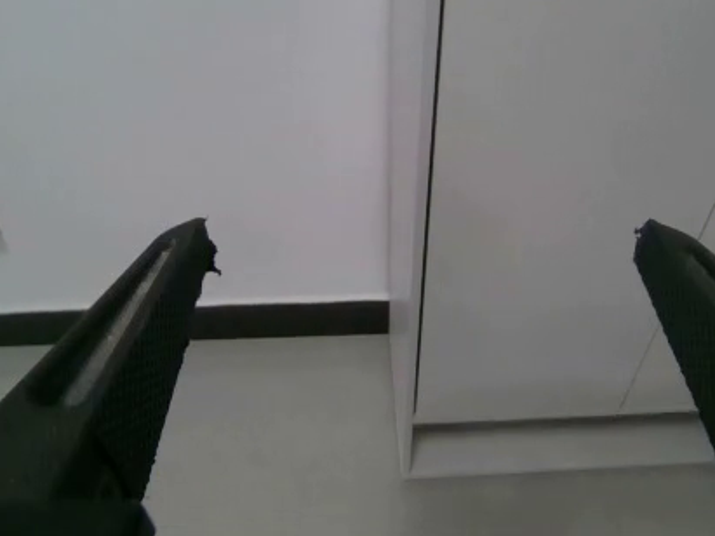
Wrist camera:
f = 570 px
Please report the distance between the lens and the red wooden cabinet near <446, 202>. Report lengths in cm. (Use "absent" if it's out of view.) absent
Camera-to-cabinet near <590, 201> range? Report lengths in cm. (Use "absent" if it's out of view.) 41 cm.
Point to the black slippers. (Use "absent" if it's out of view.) absent
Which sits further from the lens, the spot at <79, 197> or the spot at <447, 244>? The spot at <79, 197>.
